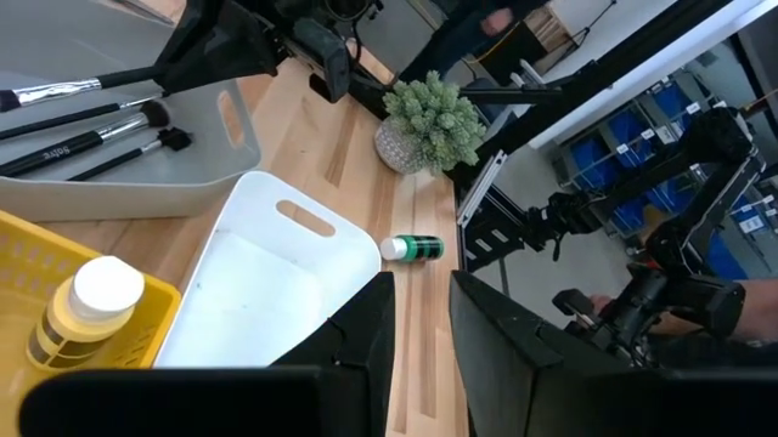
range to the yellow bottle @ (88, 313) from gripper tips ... 15.9 centimeters
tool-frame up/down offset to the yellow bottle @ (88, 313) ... Down 4.1 centimeters
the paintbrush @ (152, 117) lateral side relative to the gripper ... Left
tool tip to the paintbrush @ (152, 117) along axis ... 25.8 centimeters
